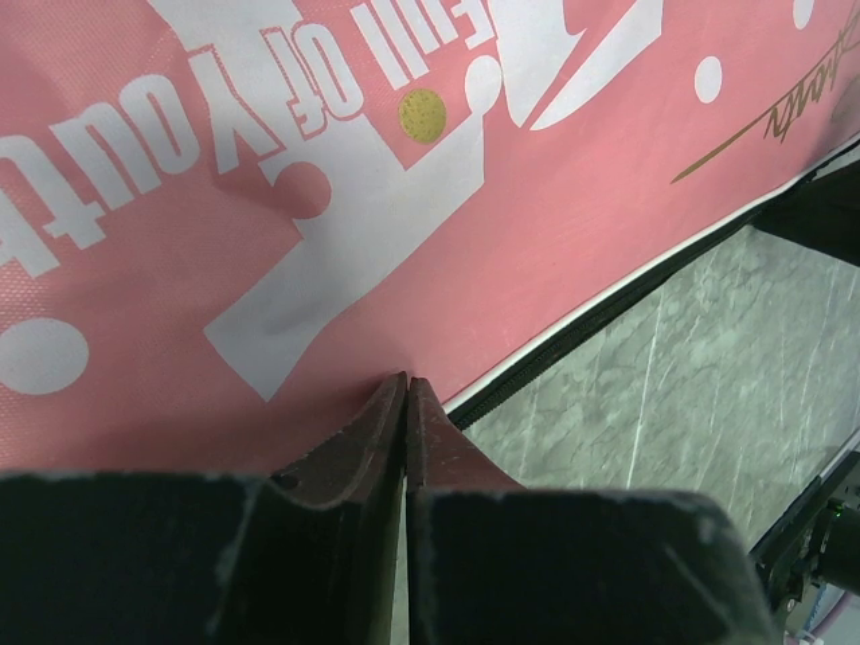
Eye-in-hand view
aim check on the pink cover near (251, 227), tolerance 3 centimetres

nope

